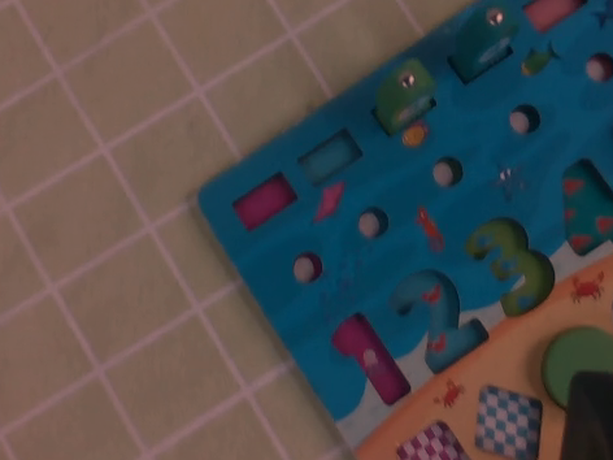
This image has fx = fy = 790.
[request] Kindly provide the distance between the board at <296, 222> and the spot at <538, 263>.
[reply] 0.100 meters
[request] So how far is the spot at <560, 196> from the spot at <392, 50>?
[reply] 0.093 meters
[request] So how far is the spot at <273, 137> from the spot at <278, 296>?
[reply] 0.068 meters
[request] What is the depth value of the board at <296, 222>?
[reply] 0.325 meters
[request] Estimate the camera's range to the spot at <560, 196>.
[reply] 0.321 meters
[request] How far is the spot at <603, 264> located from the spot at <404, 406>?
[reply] 0.099 meters
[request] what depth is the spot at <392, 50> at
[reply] 0.338 meters
